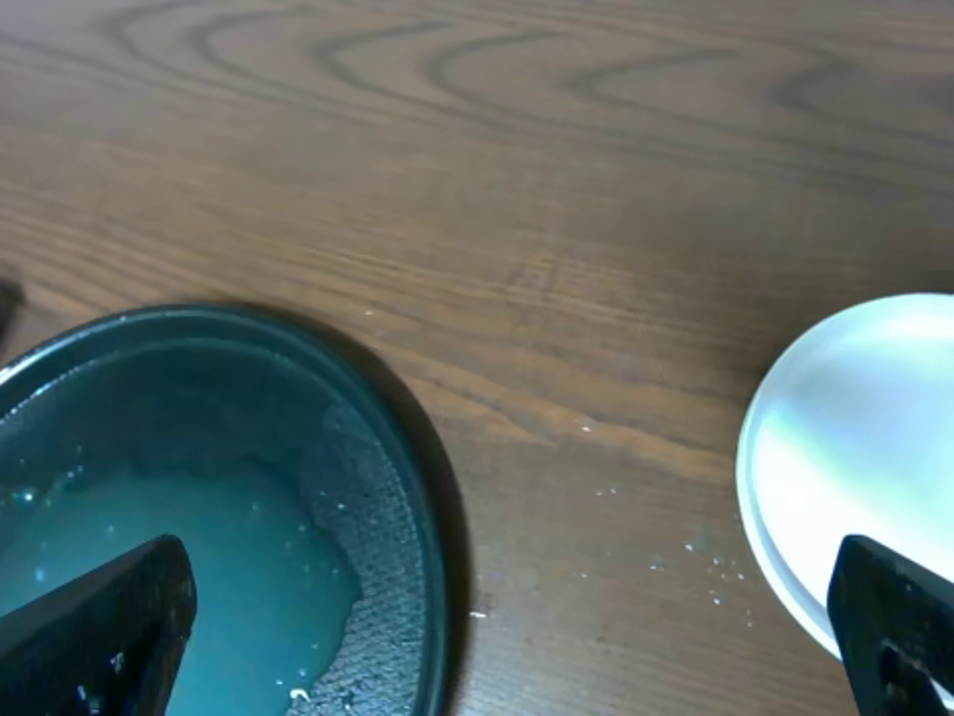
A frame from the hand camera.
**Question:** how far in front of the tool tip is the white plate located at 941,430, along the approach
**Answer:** Close to 20.3 centimetres.

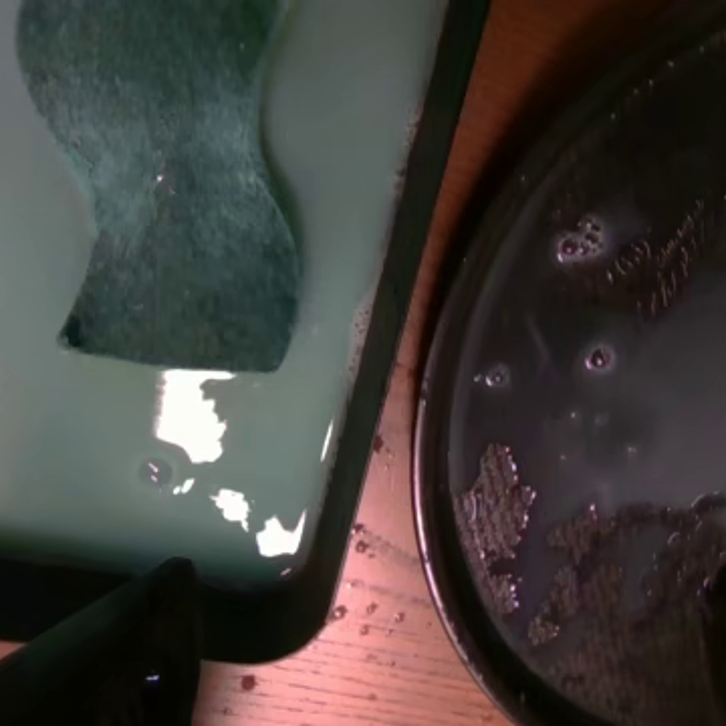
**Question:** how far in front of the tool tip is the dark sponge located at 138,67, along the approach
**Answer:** Close to 12.8 centimetres.

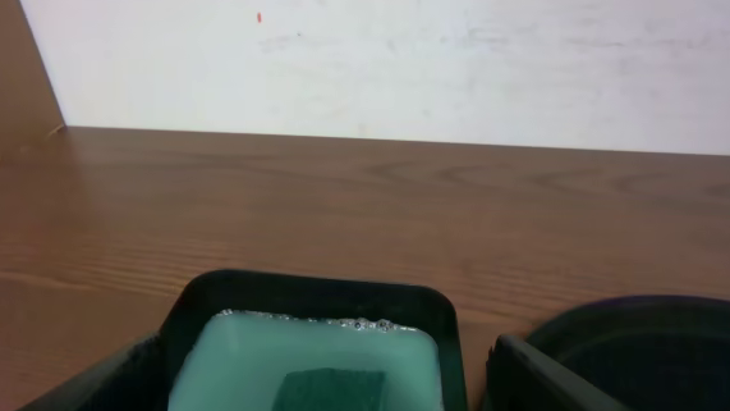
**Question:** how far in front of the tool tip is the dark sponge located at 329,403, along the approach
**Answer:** Close to 8.9 centimetres.

